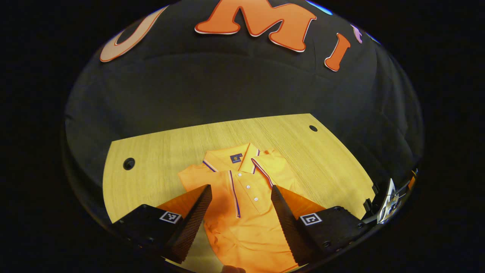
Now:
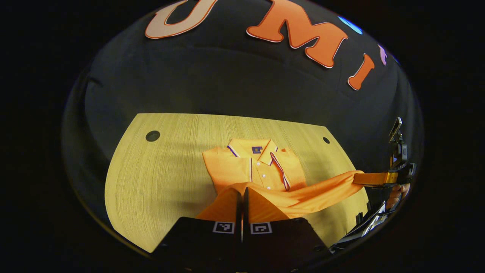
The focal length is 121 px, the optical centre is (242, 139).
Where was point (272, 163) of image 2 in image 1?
[255, 171]
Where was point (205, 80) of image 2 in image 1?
[163, 93]
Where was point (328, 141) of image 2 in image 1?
[315, 129]
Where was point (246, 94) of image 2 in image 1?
[211, 98]
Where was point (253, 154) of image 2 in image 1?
[233, 165]
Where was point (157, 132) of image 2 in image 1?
[132, 159]
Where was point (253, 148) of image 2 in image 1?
[231, 157]
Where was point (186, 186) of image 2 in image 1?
hidden
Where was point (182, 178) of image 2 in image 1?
hidden
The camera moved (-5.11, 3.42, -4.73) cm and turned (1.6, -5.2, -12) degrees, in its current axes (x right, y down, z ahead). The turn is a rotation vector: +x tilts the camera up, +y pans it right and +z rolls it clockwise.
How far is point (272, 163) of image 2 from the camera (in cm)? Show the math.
Match in image 1: (255, 171)
Lens distortion: too large to triangulate
Depth by eye ≈ 38.8 cm
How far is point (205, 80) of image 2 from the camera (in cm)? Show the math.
Match in image 1: (163, 93)
Lens distortion: too large to triangulate
Depth by eye ≈ 36.4 cm
